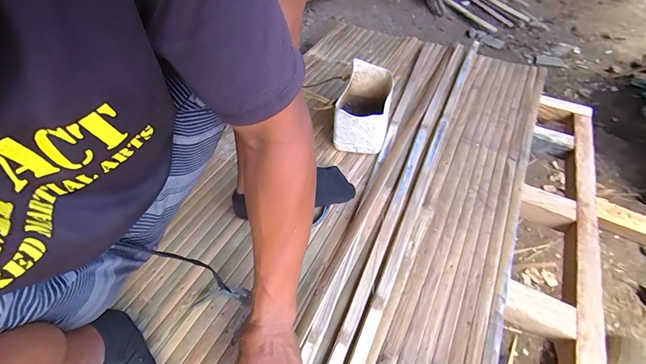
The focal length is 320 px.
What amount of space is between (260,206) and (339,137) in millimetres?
386

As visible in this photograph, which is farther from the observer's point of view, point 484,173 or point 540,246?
point 540,246

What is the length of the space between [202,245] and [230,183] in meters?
0.148

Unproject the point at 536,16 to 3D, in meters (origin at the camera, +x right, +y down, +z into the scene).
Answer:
(1.455, -1.127, 2.184)

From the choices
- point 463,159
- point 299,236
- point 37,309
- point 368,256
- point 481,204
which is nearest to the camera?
point 37,309

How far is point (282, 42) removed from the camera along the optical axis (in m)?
0.240

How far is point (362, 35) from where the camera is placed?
3.559 ft

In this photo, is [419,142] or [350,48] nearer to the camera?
[419,142]

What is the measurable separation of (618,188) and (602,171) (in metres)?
0.087

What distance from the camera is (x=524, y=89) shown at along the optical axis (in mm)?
925

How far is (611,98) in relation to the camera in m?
1.528

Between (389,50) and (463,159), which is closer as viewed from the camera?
(463,159)

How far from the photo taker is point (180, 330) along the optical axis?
1.548 ft

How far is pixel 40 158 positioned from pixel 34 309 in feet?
0.363

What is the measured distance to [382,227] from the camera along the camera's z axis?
58.8 centimetres

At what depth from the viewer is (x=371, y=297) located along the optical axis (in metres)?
0.496

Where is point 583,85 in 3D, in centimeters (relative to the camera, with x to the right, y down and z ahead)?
(121.5, -44.9, 150.0)

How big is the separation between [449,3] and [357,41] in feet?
3.955

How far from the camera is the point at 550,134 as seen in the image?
33.26 inches

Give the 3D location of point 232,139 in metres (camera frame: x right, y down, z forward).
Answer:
(-0.209, -0.097, 0.739)

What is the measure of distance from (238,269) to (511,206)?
540mm

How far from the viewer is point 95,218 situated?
238mm

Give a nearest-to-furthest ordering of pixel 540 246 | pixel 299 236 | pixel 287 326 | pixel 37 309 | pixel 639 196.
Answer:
pixel 37 309 → pixel 299 236 → pixel 287 326 → pixel 540 246 → pixel 639 196
